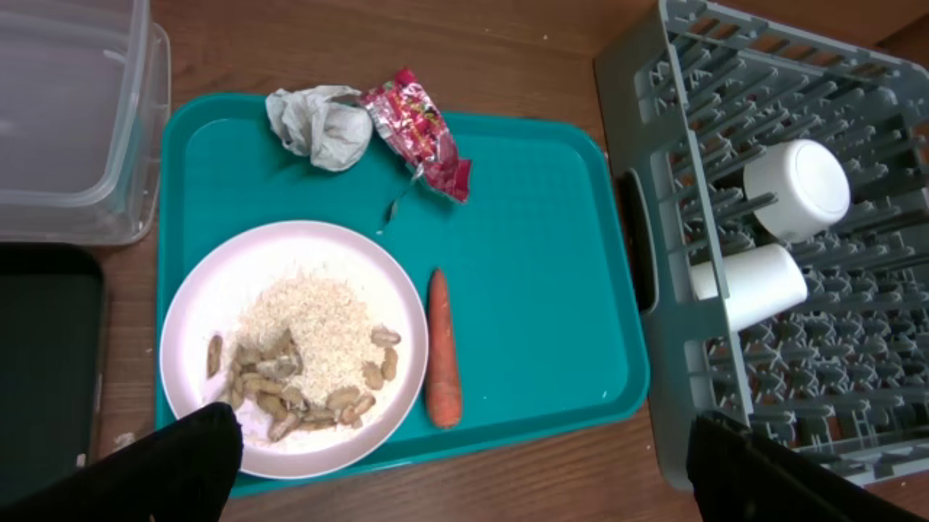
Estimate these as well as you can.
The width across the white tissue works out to 7.7 cm.
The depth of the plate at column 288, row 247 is 36.6 cm.
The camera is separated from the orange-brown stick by 37.2 cm.
